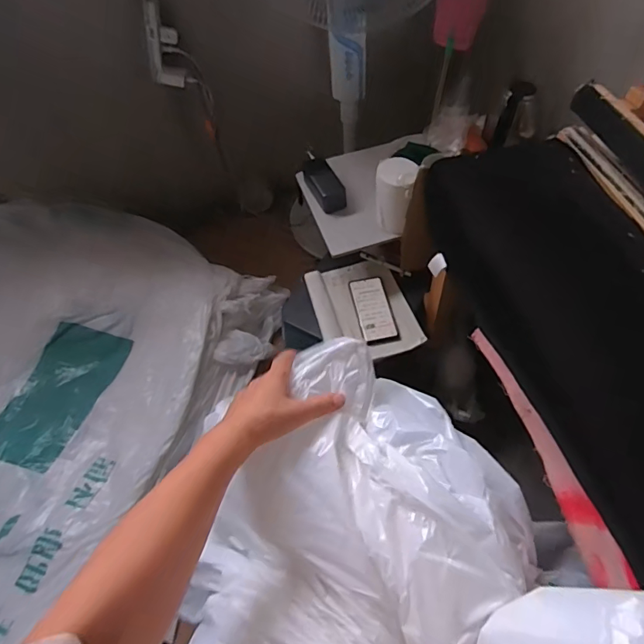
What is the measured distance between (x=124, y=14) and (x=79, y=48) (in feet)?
0.44

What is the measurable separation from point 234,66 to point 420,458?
1271 millimetres

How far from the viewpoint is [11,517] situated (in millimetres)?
1034

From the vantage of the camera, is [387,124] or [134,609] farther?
[387,124]

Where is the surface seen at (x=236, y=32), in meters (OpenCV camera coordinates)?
(-0.227, -0.802, 1.289)

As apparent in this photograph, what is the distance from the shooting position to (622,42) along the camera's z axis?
0.84m

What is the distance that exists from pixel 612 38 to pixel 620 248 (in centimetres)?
59.2

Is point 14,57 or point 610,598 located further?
point 14,57

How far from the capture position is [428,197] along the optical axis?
72.5cm

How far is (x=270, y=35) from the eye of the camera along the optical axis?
1327 millimetres

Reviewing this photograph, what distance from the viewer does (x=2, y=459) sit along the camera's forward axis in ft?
3.64

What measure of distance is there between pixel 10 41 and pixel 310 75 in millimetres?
746

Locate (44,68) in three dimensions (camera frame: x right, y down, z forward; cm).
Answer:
(-61.4, -57.3, 110.5)

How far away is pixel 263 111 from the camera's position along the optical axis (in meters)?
1.44

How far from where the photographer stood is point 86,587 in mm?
344

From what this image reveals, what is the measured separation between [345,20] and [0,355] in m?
1.14

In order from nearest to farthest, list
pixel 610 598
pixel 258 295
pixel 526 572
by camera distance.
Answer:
pixel 610 598, pixel 526 572, pixel 258 295

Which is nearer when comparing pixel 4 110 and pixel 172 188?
pixel 4 110

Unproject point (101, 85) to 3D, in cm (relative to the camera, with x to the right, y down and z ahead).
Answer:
(-53.1, -58.5, 119.3)

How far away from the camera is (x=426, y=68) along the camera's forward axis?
1127mm

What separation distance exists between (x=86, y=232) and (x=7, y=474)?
2.200ft

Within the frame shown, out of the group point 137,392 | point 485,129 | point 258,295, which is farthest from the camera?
point 258,295

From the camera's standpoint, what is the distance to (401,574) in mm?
427
